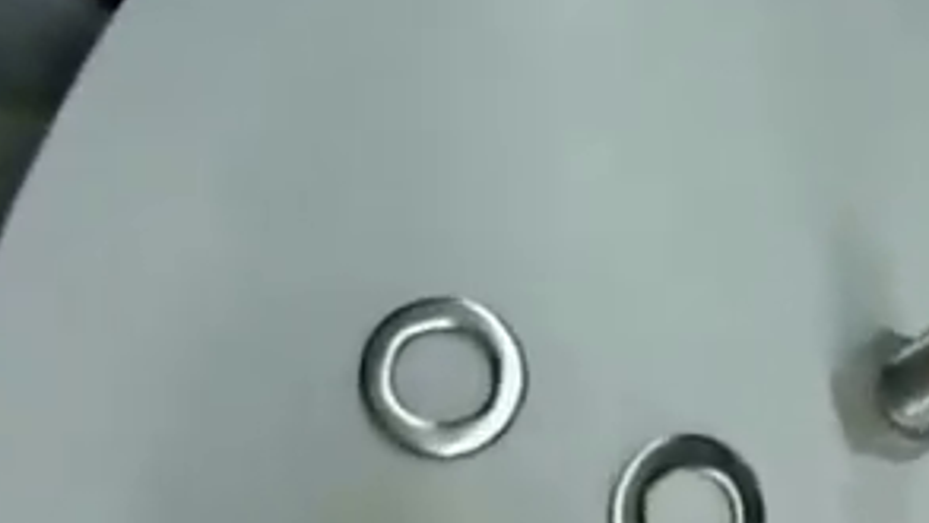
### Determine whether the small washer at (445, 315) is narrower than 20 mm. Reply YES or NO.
NO

